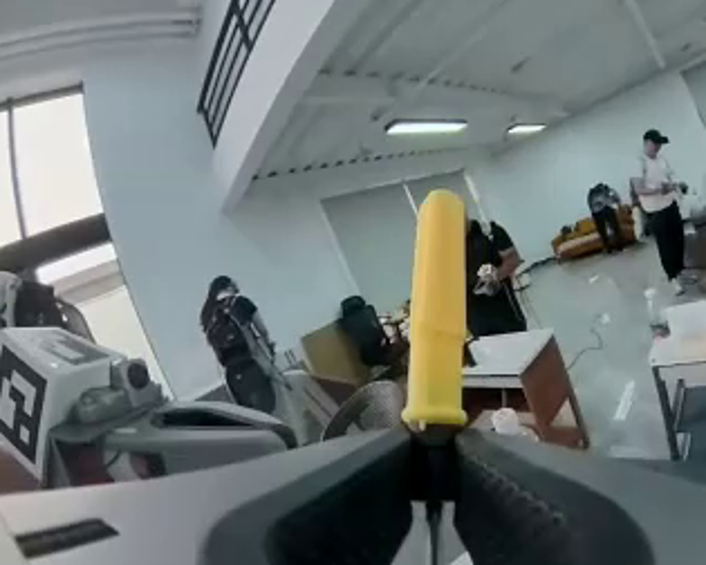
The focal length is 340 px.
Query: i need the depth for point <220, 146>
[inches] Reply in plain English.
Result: Point <220, 146> has a depth from the camera of 123.2 in.
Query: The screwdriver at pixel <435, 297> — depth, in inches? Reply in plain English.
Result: The screwdriver at pixel <435, 297> is at a depth of 4.1 in.
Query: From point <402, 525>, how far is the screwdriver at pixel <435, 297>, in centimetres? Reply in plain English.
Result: Measured in 3D, the distance from point <402, 525> to the screwdriver at pixel <435, 297> is 7.4 cm.
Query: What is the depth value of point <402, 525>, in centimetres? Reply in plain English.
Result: The camera is separated from point <402, 525> by 9.3 cm.
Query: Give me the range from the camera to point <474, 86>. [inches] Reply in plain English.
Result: The range from the camera to point <474, 86> is 125.1 in.
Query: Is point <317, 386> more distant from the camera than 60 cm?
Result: yep
